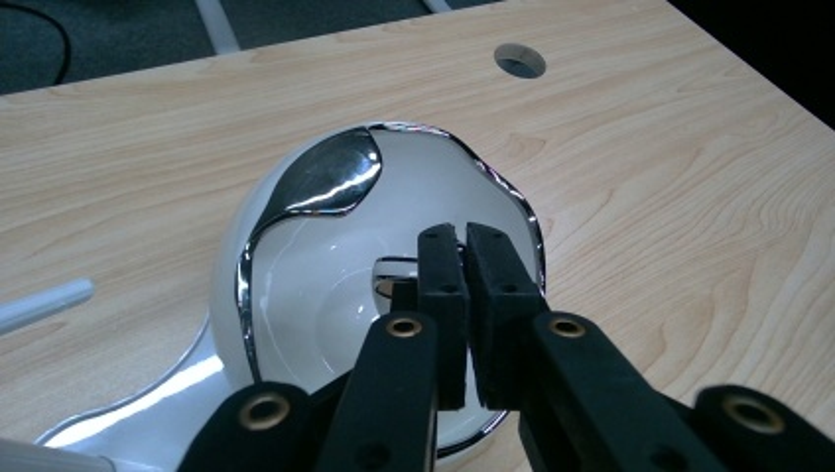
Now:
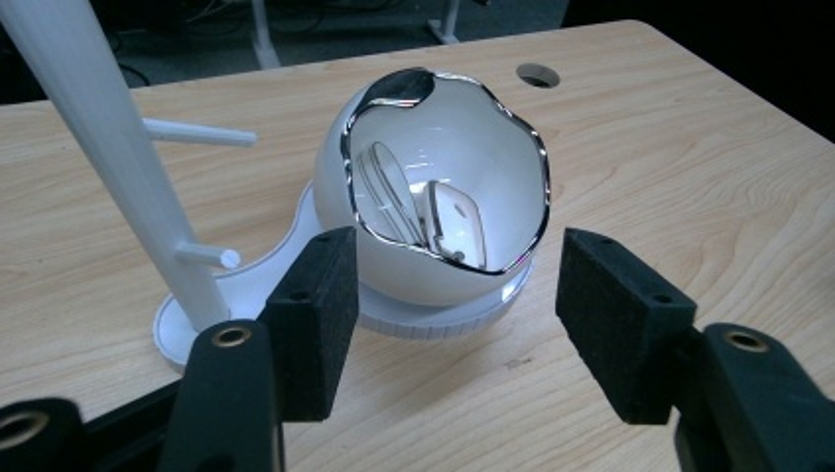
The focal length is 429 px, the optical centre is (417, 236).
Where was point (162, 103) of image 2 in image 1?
[23, 122]
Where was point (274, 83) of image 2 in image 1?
[183, 85]
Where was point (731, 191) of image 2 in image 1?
[742, 214]
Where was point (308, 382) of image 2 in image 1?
on the gripper
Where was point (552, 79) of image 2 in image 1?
[537, 65]
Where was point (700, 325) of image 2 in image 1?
hidden
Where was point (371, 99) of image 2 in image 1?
[284, 204]
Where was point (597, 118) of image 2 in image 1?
[590, 120]
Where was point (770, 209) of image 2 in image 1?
[785, 235]
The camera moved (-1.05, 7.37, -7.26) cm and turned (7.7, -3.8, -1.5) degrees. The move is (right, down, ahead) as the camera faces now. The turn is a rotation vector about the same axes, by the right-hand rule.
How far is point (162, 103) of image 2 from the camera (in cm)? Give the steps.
In image 1: (23, 122)
Lens distortion: small
Without the rotation = (23, 122) rotated by (-7.7, 3.8, 1.5) degrees = (84, 177)
Parallax in x = 84 − 162 = -78 px
Pixels from centre = 84 − 417 = -333 px
Depth = (focal length × move right − pixels from centre × move ahead) / parallax = (429 × (-1.05) − (-333) × (-7.26)) / (-78) = (-450.45 − 2417.58) / (-78) = -2868.03 / (-78) = 36.8 cm
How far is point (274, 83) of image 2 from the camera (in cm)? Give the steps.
In image 1: (183, 85)
Lens distortion: small
Without the rotation = (183, 85) rotated by (-7.7, 3.8, 1.5) degrees = (229, 146)
Parallax in y = 146 − 83 = 63 px
Pixels from centre = 146 − 236 = -90 px
Depth = (focal length × move down − pixels from centre × move ahead) / parallax = (429 × 7.37 − (-90) × (-7.26)) / 63 = (3161.73 − 653.4) / 63 = 2508.33 / 63 = 39.8 cm
